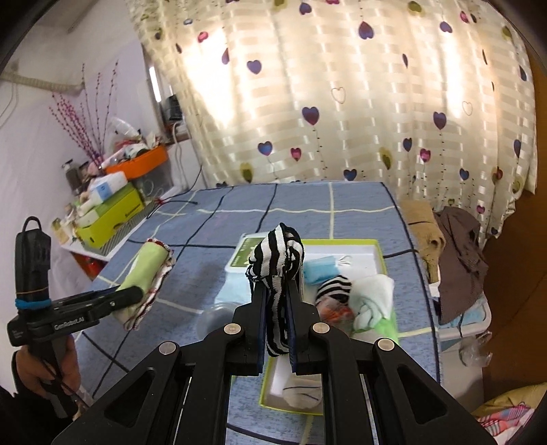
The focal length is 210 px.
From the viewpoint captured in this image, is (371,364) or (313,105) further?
(313,105)

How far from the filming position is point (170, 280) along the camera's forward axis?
39.2 centimetres

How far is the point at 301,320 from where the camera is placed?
0.086 metres

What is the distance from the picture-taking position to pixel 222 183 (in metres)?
0.734

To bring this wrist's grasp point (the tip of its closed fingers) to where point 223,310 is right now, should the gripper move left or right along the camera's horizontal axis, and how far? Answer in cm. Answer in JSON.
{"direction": "left", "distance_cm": 6.6}

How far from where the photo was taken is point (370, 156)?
0.611m

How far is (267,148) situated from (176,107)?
0.482 metres

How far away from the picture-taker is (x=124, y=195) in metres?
0.649

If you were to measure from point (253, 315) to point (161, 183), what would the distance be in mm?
934

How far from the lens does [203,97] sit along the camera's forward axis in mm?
579

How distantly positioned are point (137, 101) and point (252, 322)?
3.447ft

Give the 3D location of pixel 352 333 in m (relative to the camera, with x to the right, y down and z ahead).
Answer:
(0.100, 0.125, 0.227)

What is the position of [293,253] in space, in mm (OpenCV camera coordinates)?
(12, 12, 123)

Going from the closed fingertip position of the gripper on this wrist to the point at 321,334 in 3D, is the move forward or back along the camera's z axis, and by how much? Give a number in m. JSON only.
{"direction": "back", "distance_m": 0.054}

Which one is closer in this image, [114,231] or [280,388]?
[280,388]

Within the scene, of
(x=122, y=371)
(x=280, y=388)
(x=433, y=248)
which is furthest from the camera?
(x=433, y=248)

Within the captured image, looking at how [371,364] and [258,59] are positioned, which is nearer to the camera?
[371,364]

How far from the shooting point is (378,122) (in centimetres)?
52.8

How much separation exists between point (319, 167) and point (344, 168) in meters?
0.095

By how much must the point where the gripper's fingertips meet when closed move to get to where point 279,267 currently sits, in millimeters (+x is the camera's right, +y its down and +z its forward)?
(3, -17, -14)

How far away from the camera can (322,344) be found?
0.237ft

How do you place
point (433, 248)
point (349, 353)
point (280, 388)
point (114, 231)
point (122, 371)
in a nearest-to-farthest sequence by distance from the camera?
point (349, 353) → point (280, 388) → point (122, 371) → point (433, 248) → point (114, 231)

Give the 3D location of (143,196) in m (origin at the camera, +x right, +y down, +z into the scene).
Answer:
(-0.547, -0.154, 0.758)

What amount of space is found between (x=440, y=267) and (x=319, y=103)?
64.2 centimetres

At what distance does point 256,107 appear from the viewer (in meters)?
0.566

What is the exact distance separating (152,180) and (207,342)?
2.991 feet

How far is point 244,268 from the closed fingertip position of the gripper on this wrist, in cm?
16.5
